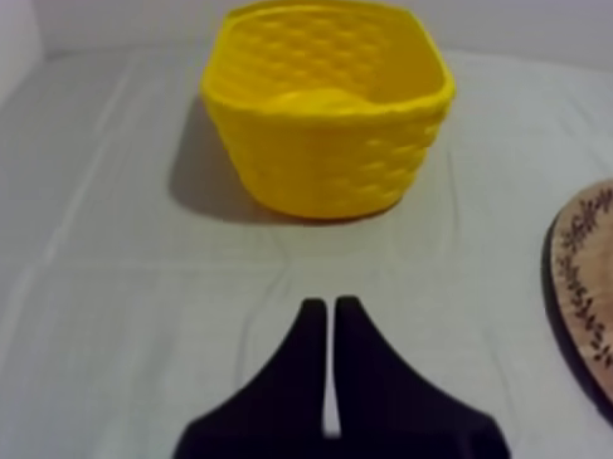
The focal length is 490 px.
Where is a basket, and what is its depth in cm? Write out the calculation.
Pixel: (330, 175)
Opposite edges: (205, 108), (448, 108)
Size in pixels = 448 − 205 = 243 px
Actual size ≈ 17.7 cm
Distance = focal length × actual size / size in pixels = 490 × 17.7 / 243 = 35.7 cm
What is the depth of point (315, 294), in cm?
34.7
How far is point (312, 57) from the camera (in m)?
0.50
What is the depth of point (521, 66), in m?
0.65
